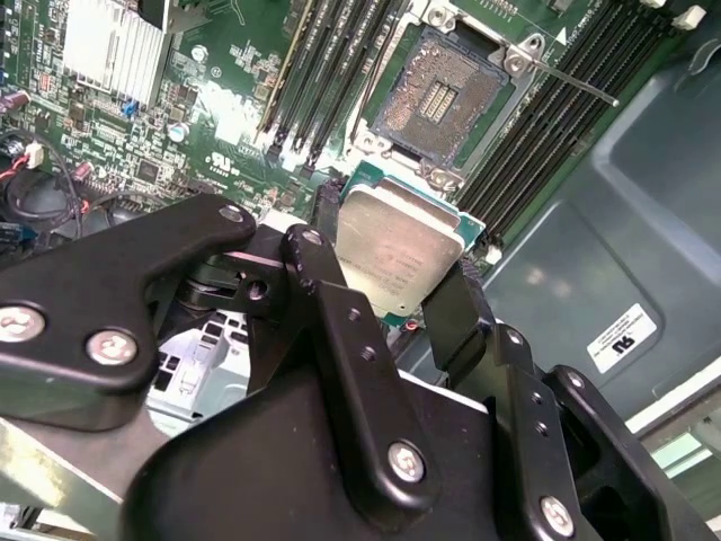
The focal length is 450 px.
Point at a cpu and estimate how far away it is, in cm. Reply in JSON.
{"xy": [398, 246], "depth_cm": 14.7}
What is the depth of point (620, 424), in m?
0.107
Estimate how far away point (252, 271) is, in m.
0.105
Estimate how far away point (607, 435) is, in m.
0.100
